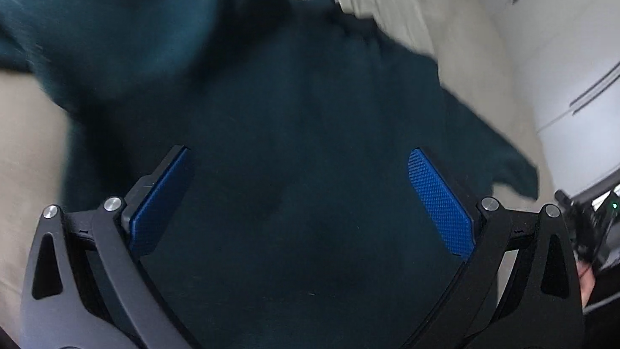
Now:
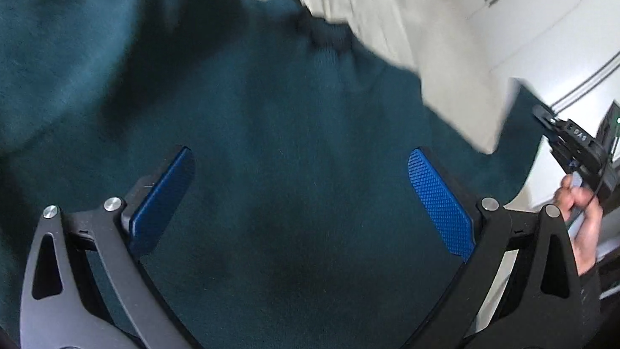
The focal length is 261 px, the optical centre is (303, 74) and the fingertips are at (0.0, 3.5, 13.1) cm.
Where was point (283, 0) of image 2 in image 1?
out of view
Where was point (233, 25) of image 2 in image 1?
[285, 18]
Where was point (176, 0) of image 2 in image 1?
out of view
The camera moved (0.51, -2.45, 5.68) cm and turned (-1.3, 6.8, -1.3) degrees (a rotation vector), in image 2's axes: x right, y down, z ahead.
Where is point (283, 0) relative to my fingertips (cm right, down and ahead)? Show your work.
Same point in image 1: out of view, so can't triangulate
Depth: about 23.9 cm
Right of the camera: about -1.9 cm
Down from the camera: about -7.0 cm
From the fingertips = (right, down, depth) - fingertips = (-1.9, -7.0, 23.9) - (0.0, 3.5, 13.1) = (-1.9, -10.5, 10.8) cm
Would closing now pinch that exact spot? no
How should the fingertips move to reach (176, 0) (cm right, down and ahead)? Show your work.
Same point in image 1: out of view, so can't triangulate
Depth: about 14.3 cm
Right of the camera: about -7.8 cm
Down from the camera: about -4.6 cm
From the fingertips = (right, down, depth) - fingertips = (-7.8, -4.6, 14.3) - (0.0, 3.5, 13.1) = (-7.8, -8.1, 1.2) cm
Would closing now pinch that exact spot? no
